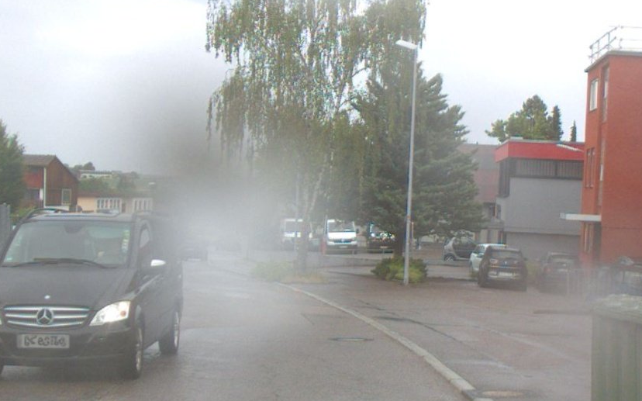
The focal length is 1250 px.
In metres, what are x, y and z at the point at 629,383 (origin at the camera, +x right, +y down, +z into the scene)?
(2.57, 1.45, 10.29)

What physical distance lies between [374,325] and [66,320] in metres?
10.0

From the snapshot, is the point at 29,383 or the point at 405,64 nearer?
the point at 29,383

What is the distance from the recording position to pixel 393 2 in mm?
47749

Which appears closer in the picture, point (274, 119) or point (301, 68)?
point (274, 119)

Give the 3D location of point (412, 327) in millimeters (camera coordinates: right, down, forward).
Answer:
(1664, 2192, 22528)

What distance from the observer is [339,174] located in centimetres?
5095

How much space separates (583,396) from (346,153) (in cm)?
3825

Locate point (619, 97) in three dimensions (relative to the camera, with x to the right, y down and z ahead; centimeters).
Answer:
(1256, -415, 5252)

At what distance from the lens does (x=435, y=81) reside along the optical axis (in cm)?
5189

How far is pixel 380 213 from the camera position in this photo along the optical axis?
51.1 meters

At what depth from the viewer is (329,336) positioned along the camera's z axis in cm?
2076

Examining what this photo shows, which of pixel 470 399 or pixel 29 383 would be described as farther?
pixel 29 383

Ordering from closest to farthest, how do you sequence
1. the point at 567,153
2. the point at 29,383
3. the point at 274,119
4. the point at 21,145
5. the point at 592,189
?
the point at 29,383 → the point at 274,119 → the point at 592,189 → the point at 567,153 → the point at 21,145

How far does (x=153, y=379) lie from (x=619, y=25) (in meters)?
41.9

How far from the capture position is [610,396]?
1102 cm

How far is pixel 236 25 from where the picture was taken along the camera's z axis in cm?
5081

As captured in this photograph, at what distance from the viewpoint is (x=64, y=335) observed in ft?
47.0

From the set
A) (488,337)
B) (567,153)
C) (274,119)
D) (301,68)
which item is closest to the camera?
(488,337)

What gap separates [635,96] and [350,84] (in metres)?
13.2

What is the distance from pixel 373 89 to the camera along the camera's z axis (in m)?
49.8

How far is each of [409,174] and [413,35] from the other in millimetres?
5526

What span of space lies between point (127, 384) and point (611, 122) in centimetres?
4128
